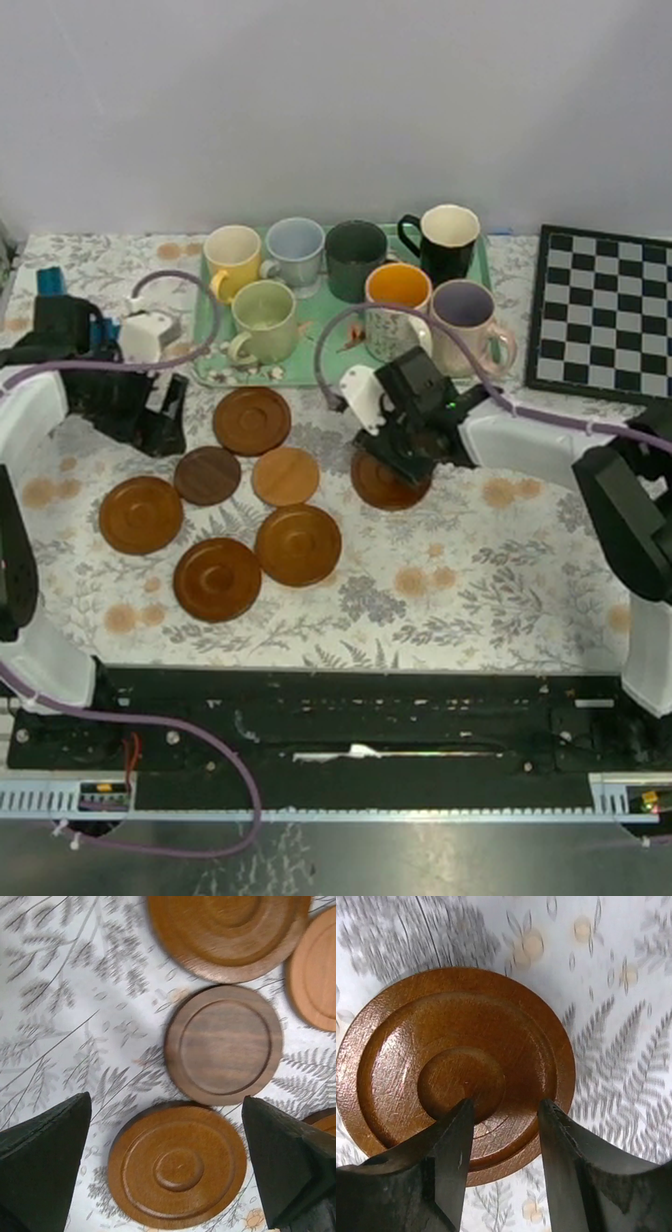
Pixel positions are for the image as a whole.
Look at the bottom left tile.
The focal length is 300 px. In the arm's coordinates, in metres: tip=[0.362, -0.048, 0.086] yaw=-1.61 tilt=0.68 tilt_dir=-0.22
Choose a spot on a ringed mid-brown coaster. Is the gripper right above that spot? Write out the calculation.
Ringed mid-brown coaster: pixel (176, 1165)
Going straight down, the gripper lands at: (154, 1072)
Gap right in the picture ≈ 0.016 m
Gap up in the picture ≈ -0.074 m
Picture right, in the arm's axes = (cos(yaw), sin(yaw)) = (cos(-1.61), sin(-1.61)) = (-0.039, -0.999)
Picture up, in the arm's axes = (-sin(yaw), cos(yaw)) = (0.999, -0.039)
Move = gap right * picture right + gap up * picture up = 0.016 * (-0.039, -0.999) + (-0.074) * (0.999, -0.039) = (-0.075, -0.013) m
Target = tip + move = (0.362, -0.048) + (-0.075, -0.013) = (0.287, -0.061) m
Distance to move = sqrt((-0.075)^2 + (-0.013)^2) = 0.076 m
Lined up (within 0.02 m)? 0.076 >= 0.02, so no
